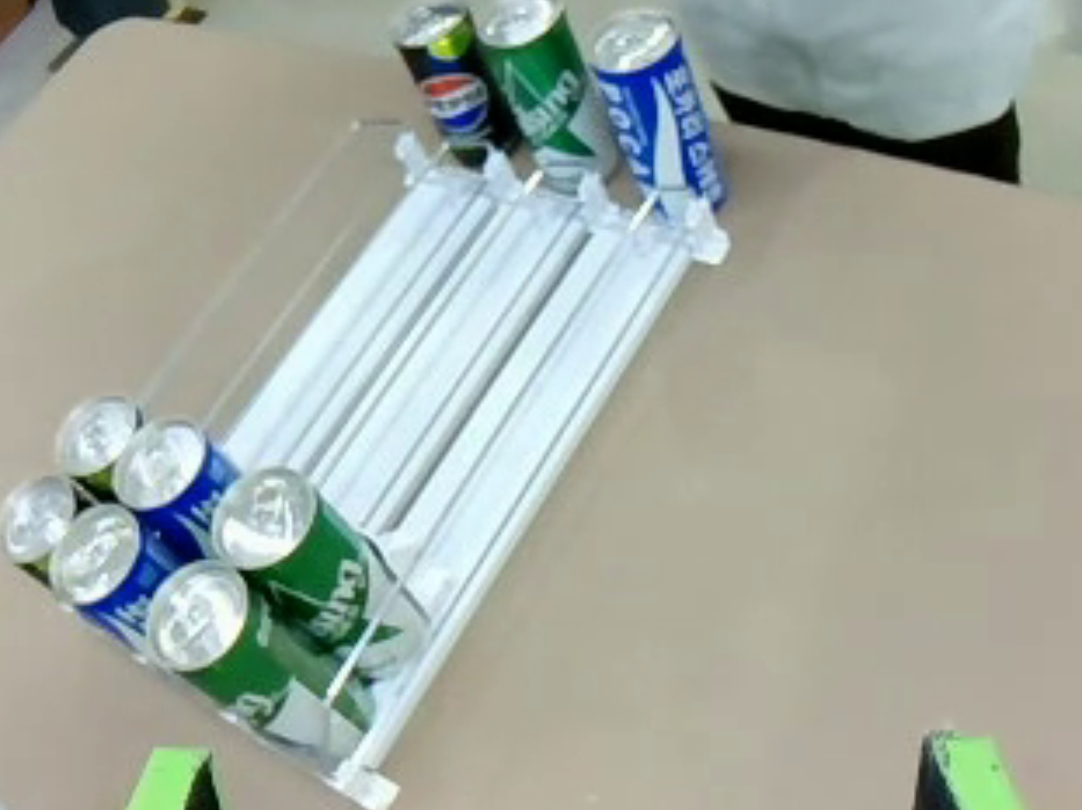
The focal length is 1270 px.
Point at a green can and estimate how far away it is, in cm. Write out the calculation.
Pixel: (276, 530)
Edge pixels: (281, 613), (360, 535)
Span in pixels = sqrt((360 - 281)**2 + (613 - 535)**2) = 111 px
Actual span ~ 5.1 cm
Distance = focal length * actual span / span in pixels = 1270 * 5.1 / 111 = 58.4 cm
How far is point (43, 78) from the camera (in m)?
2.879
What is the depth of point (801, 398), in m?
0.669
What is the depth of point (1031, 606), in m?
0.567
